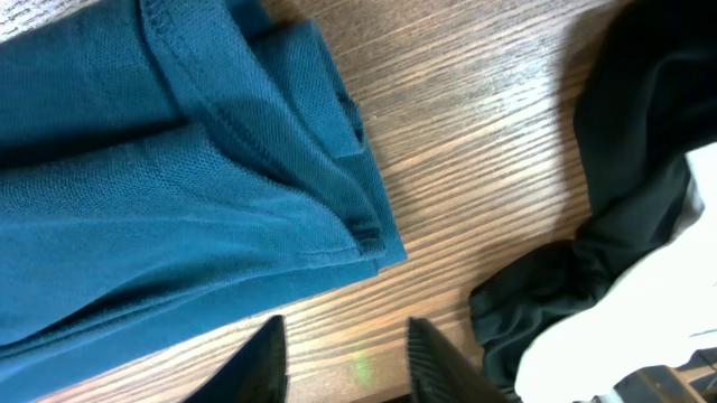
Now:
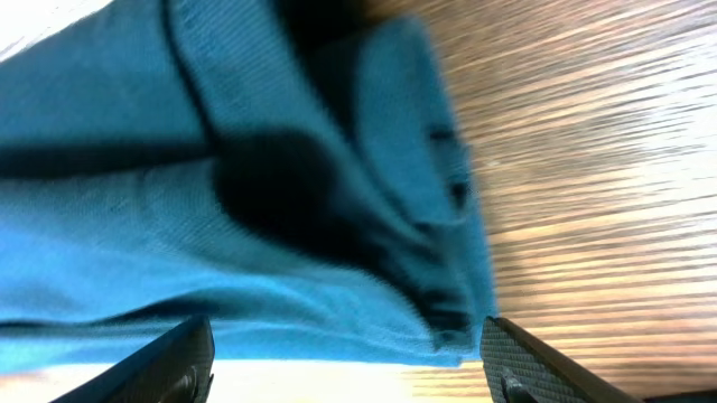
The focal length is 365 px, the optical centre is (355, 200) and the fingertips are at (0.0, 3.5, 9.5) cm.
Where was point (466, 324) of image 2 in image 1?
[377, 234]
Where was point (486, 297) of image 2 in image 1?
[386, 213]
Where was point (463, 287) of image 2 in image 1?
[370, 209]
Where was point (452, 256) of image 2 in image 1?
[359, 184]
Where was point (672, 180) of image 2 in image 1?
[477, 113]
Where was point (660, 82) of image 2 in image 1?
[457, 53]
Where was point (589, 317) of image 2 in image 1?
[453, 219]
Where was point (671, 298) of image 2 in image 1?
[494, 192]
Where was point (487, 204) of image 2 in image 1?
[375, 147]
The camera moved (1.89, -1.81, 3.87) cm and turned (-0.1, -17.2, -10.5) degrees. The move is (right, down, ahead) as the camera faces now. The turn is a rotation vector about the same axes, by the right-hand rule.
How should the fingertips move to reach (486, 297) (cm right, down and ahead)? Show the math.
Match in image 1: (386, 213)
Lens distortion: small
With the camera's turn undone = (386, 213) rotated by (0.1, 17.2, 10.5) degrees = (499, 230)
Shift in y = 230 - 297 = -67 px
Pixels from centre = 230 - 200 = 30 px
Depth = (focal length * move down - pixels from centre * move ahead) / shift = (365 * (-1.81) - 30 * 3.87) / (-67) = (-660.65 - 116.1) / (-67) = -776.75 / (-67) = 11.6 cm
Right of the camera = (x - centre x) * depth / focal length = (486 - 355) * 11.6 / 365 = 4.2 cm
Down from the camera = (y - centre y) * depth / focal length = (297 - 200) * 11.6 / 365 = 3.1 cm
Offset = (right, down, depth) - fingertips = (4.2, 3.1, 11.6) - (0.0, 3.5, 9.5) = (4.2, -0.4, 2.1) cm
If I closed now, would that point be between the fingertips? no
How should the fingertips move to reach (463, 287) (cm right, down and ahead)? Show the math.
Match in image 1: (370, 209)
Lens distortion: small
With the camera's turn undone = (370, 209) rotated by (0.1, 17.2, 10.5) degrees = (482, 222)
Shift in y = 222 - 287 = -65 px
Pixels from centre = 222 - 200 = 22 px
Depth = (focal length * move down - pixels from centre * move ahead) / shift = (365 * (-1.81) - 22 * 3.87) / (-65) = (-660.65 - 85.14) / (-65) = -745.79 / (-65) = 11.5 cm
Right of the camera = (x - centre x) * depth / focal length = (463 - 355) * 11.5 / 365 = 3.4 cm
Down from the camera = (y - centre y) * depth / focal length = (287 - 200) * 11.5 / 365 = 2.7 cm
Offset = (right, down, depth) - fingertips = (3.4, 2.7, 11.5) - (0.0, 3.5, 9.5) = (3.4, -0.8, 2.0) cm
If I closed now, would that point be between the fingertips? no
